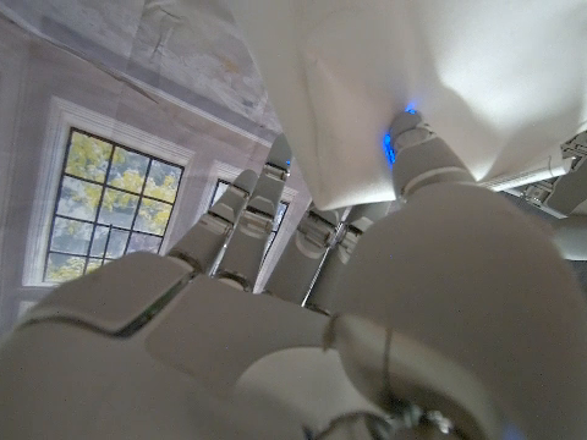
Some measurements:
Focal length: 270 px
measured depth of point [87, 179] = 43.6 centimeters
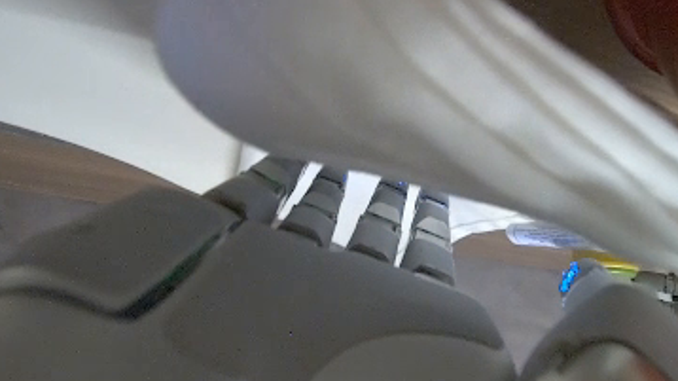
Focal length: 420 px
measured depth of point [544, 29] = 11.4 centimeters
